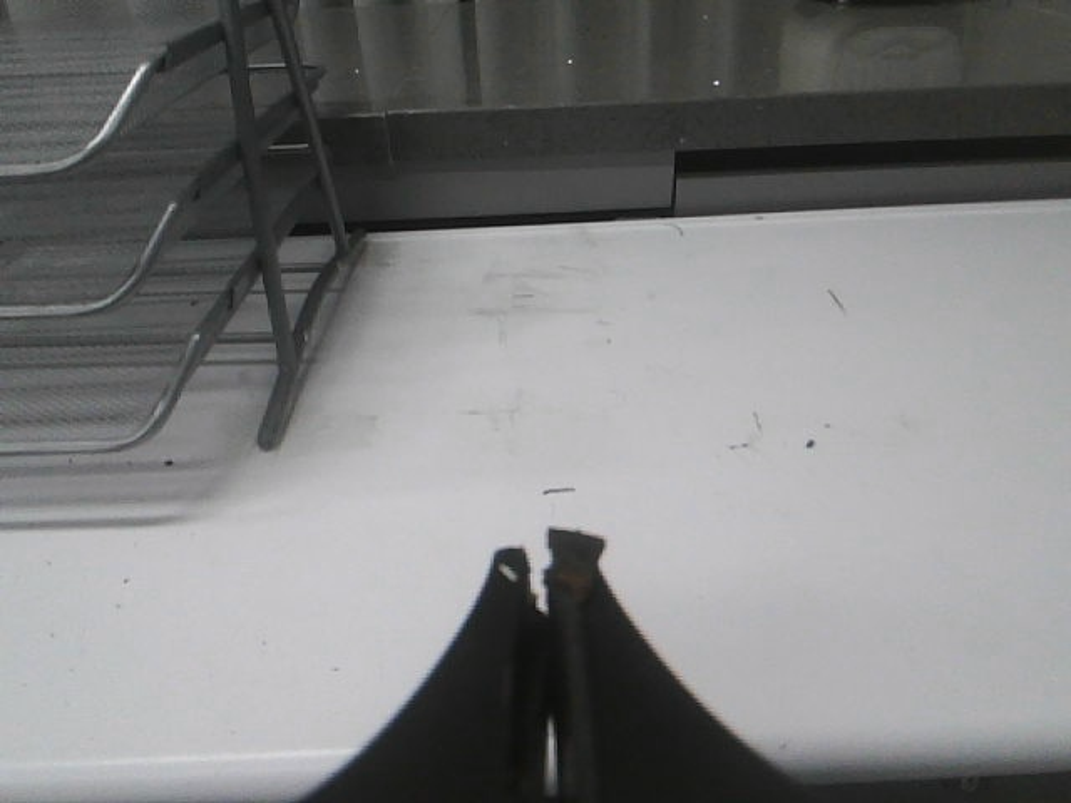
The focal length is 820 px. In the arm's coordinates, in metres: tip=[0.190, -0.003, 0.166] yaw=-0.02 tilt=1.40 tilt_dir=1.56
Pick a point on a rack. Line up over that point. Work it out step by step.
Rack: at (124, 283)
Going straight down, the gripper lands: below the image
Error right in the image ≈ -0.178 m
Error up in the image ≈ 0.236 m
Image right, in the arm's axes = (cos(yaw), sin(yaw)) = (cos(-0.02), sin(-0.02)) = (1.000, -0.020)
Image up, in the arm's axes = (-sin(yaw), cos(yaw)) = (0.020, 1.000)
Move = error right × image right + error up × image up = -0.178 × (1.000, -0.020) + 0.236 × (0.020, 1.000) = (-0.173, 0.240) m
Goal = tip + move = (0.190, -0.003) + (-0.173, 0.240) = (0.017, 0.237) m
Length of the move = √((-0.173)² + 0.240²) = 0.296 m
Lined up to begin with (within 0.02 m)? 0.296 ≥ 0.02, so no
